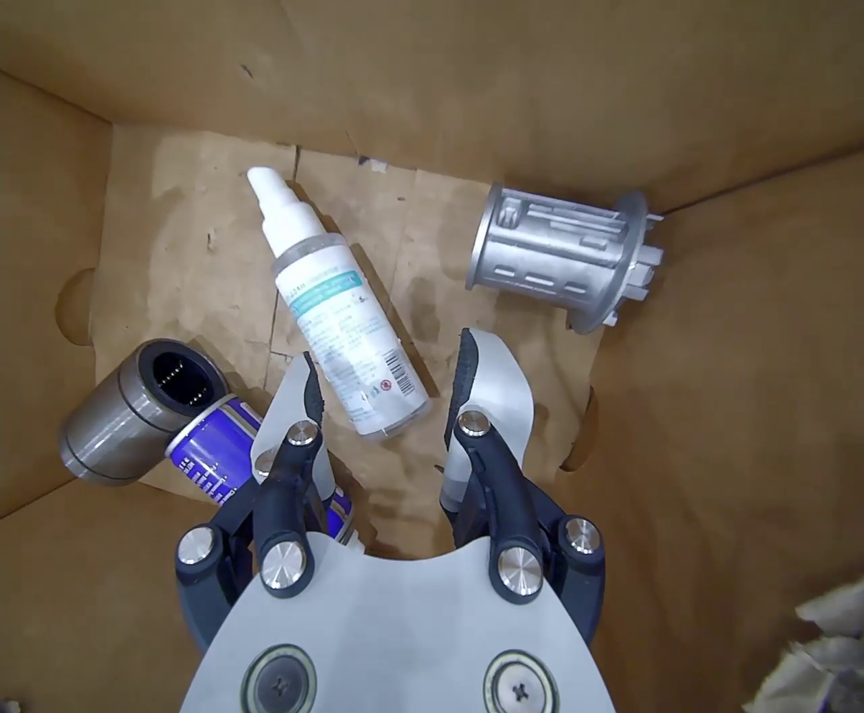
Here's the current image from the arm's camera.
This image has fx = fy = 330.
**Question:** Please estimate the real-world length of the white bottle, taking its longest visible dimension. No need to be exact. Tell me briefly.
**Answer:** Estimated 138 mm.

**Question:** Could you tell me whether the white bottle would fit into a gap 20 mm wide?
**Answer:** no

